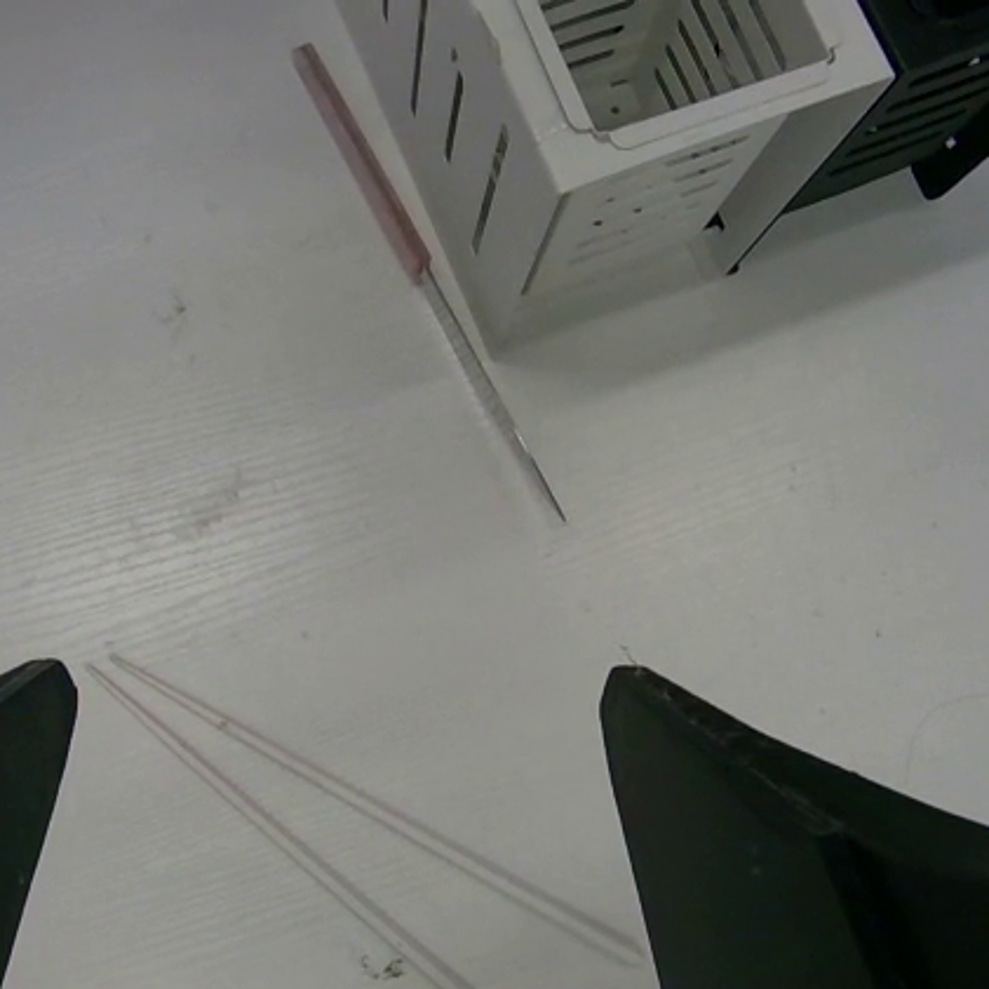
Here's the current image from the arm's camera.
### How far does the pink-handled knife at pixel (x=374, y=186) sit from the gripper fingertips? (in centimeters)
Around 30cm.

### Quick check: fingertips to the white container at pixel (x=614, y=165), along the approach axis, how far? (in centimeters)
Around 17cm.

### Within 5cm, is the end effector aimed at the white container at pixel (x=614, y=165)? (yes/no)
No.

